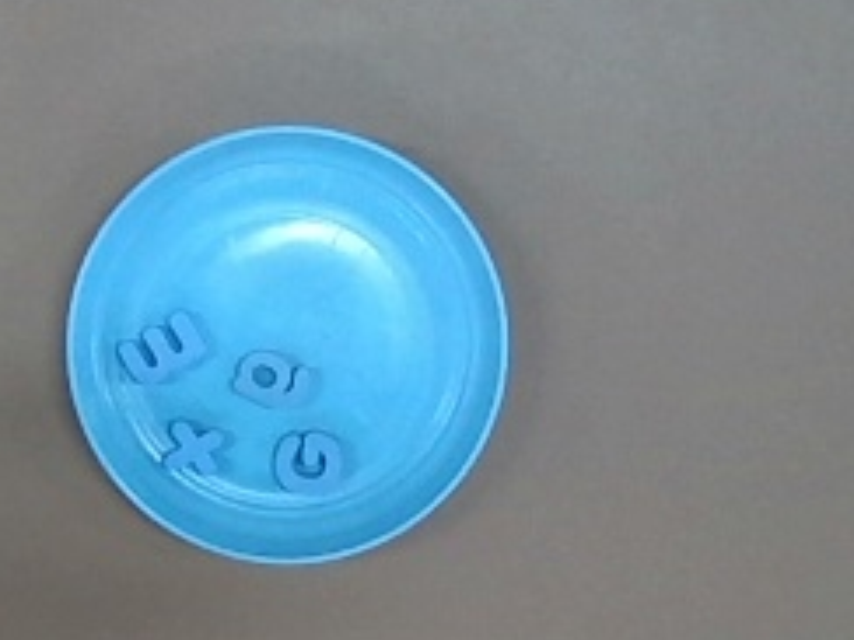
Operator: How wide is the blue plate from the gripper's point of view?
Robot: 7.8 inches.
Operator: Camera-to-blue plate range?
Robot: 24.7 inches.
